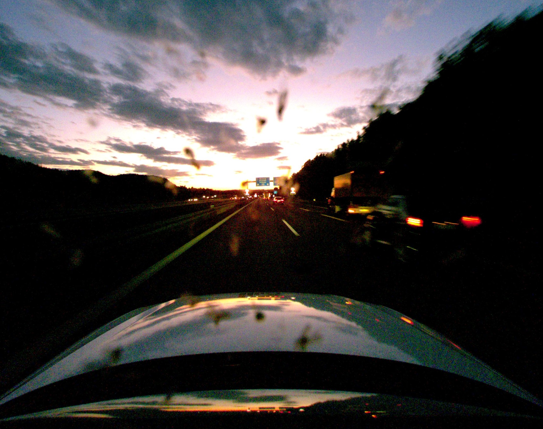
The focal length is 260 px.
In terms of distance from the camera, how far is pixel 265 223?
14518 millimetres

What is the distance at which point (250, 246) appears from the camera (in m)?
7.84

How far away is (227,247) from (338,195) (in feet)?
43.0

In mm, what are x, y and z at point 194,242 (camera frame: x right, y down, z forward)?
(-2535, 922, 8520)

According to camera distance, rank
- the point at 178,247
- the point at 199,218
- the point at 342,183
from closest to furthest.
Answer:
the point at 178,247 < the point at 199,218 < the point at 342,183

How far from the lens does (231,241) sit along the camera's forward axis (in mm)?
8814

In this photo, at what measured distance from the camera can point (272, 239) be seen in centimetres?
904

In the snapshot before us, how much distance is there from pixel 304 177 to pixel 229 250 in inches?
2726

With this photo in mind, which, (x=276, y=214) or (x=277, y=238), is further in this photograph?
(x=276, y=214)

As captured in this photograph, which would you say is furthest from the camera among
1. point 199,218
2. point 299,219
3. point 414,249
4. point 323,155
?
point 323,155

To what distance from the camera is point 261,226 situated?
43.0 ft

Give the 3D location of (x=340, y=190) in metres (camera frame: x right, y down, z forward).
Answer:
(4.84, -1.70, 18.58)

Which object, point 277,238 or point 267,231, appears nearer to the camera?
point 277,238

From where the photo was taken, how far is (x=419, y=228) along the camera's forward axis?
5.30 m

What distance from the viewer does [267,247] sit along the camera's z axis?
25.3 ft

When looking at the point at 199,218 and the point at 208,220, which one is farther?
the point at 208,220

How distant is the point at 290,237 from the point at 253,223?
5281mm

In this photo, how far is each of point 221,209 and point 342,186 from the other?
35.8 feet

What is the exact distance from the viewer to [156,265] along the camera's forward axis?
573cm

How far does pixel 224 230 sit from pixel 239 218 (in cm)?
562

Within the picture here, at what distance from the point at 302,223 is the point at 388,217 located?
26.7ft

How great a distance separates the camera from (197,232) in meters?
10.9

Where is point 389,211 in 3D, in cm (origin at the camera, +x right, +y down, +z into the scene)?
(287, -8, 656)
